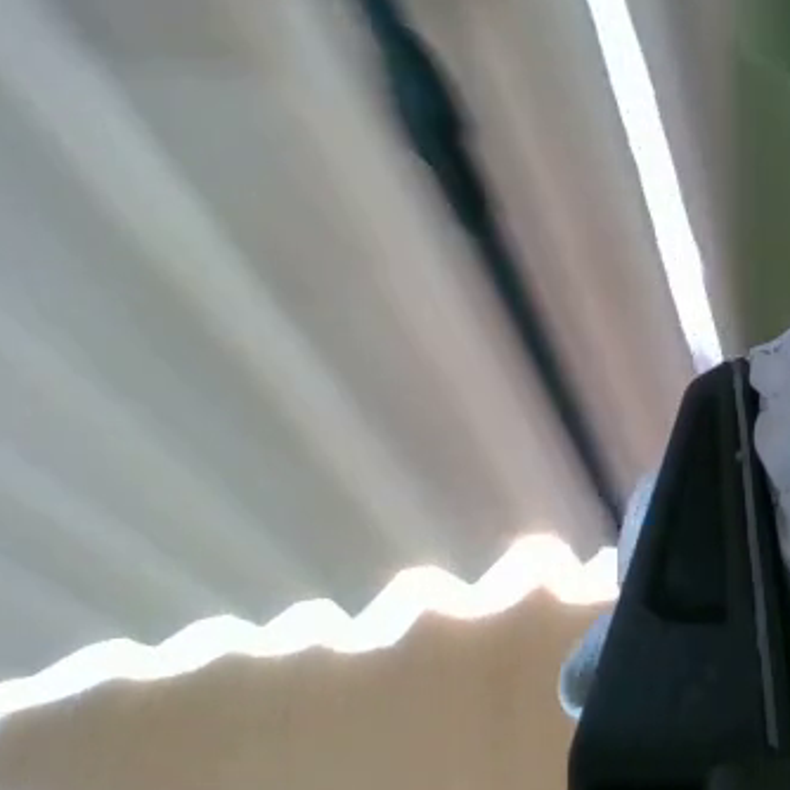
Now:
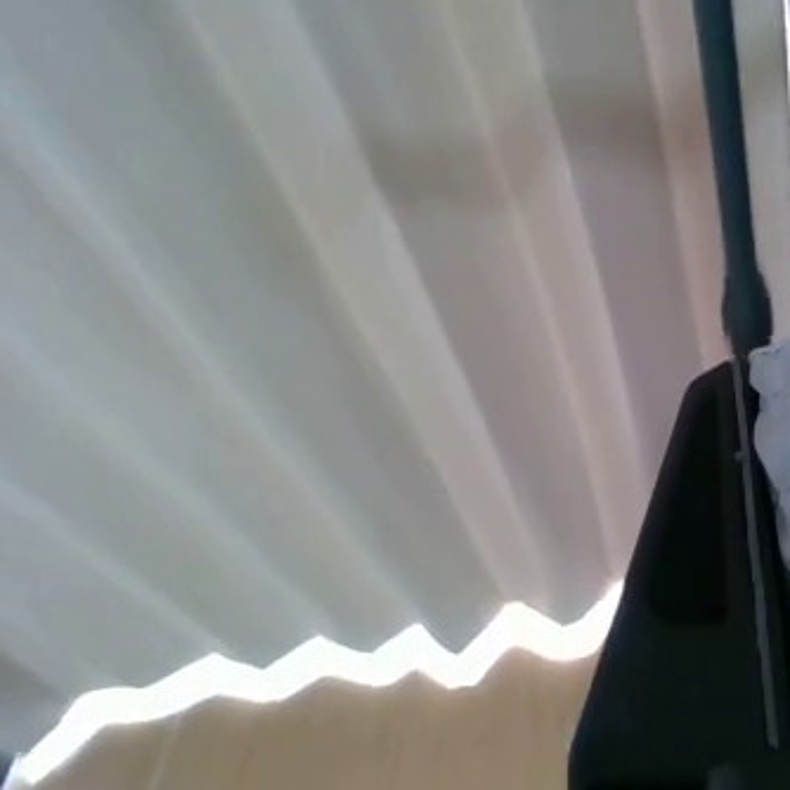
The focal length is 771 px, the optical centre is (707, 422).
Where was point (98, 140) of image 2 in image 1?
out of view
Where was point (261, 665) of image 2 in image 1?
[152, 643]
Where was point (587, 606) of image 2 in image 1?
[490, 563]
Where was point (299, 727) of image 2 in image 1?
[199, 706]
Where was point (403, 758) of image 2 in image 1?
[302, 732]
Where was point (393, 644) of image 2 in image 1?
[288, 614]
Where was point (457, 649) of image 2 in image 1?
[355, 613]
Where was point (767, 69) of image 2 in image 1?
out of view
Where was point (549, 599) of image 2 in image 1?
[453, 561]
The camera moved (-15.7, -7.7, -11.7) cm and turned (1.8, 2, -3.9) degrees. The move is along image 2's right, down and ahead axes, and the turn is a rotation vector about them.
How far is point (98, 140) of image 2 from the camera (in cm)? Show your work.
Match in image 1: out of view, so can't triangulate
Estimated depth ≈ 55.8 cm
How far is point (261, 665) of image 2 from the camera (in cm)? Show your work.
Match in image 1: (152, 643)
Lens distortion: too large to triangulate
Estimated depth ≈ 113.1 cm
